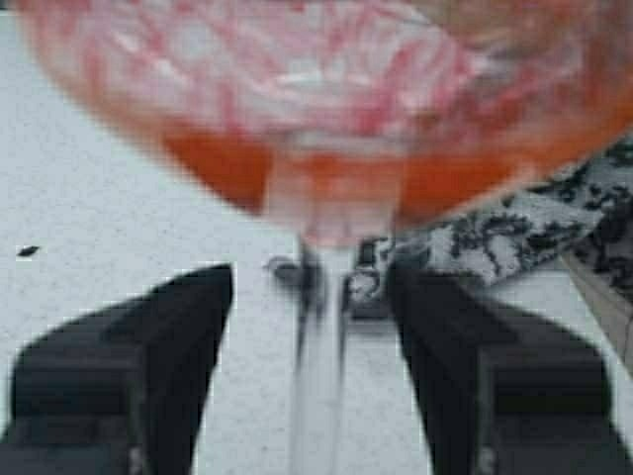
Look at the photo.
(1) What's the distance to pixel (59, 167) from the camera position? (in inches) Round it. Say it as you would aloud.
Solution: Fifteen inches.
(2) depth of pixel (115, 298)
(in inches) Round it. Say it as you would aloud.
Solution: Ten inches.
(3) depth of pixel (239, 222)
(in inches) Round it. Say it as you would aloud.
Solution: Twelve inches.
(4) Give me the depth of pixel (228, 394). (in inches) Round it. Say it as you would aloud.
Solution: Eight inches.
